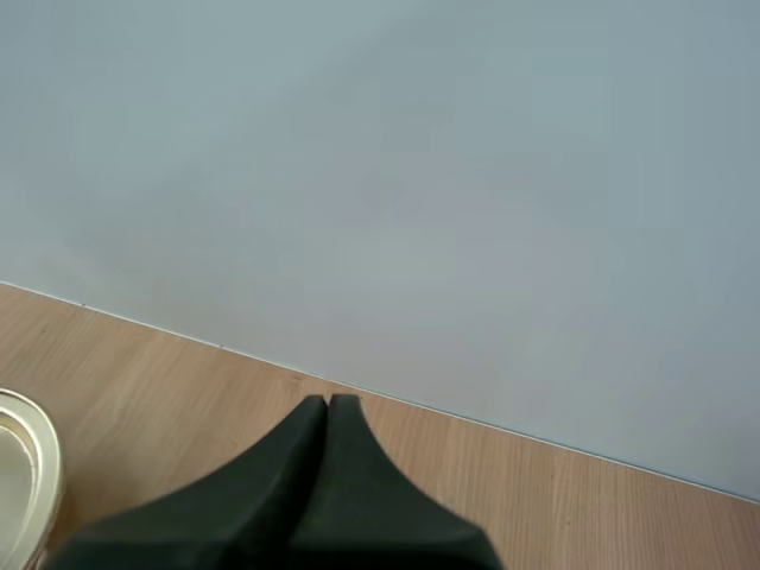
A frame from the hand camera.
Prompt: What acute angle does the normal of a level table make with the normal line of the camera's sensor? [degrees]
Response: 43°

